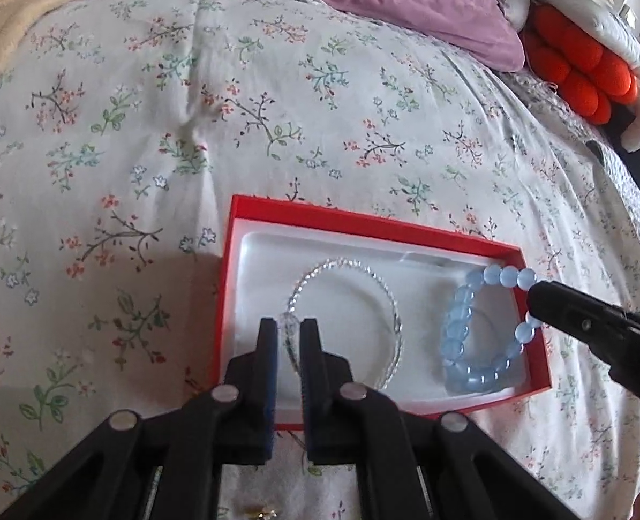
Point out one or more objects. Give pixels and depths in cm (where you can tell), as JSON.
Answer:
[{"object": "silver bangle", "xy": [343, 266]}, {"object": "red box", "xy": [370, 226], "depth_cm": 15.8}, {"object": "blue bead bracelet", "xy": [456, 328]}, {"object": "floral bed", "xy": [86, 151], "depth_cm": 17.5}]

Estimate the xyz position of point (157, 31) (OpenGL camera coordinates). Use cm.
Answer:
(-13.7, 19.9, -20.9)

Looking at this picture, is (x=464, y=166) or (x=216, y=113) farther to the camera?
(x=464, y=166)

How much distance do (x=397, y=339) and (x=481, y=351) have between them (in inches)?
2.17

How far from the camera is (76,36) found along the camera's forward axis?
0.184m

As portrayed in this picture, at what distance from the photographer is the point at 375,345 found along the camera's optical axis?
14.8cm

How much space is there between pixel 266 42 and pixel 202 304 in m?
0.228

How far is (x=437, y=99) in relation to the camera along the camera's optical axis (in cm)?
30.6

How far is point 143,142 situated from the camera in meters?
0.195

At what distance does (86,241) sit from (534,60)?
0.972 m

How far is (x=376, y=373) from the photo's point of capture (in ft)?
0.464

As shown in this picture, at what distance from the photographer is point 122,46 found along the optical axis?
0.641 ft

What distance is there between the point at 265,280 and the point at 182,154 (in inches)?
4.71

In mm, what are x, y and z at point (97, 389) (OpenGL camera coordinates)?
(-100, -61, -117)

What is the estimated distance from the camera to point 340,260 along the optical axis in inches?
6.24

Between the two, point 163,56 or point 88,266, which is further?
point 163,56

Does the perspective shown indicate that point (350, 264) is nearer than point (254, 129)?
Yes

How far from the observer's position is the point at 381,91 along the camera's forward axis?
0.278m
